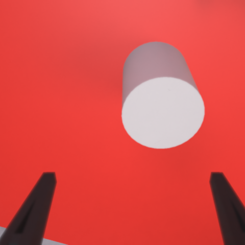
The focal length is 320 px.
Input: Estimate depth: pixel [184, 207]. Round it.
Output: I'd estimate 27 cm.
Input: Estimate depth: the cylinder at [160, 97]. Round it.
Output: I'd estimate 15 cm.
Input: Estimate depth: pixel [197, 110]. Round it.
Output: I'd estimate 16 cm.
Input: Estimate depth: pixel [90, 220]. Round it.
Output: I'd estimate 27 cm.
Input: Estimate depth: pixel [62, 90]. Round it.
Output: I'd estimate 21 cm.
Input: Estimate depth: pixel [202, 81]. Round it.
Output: I'd estimate 20 cm.
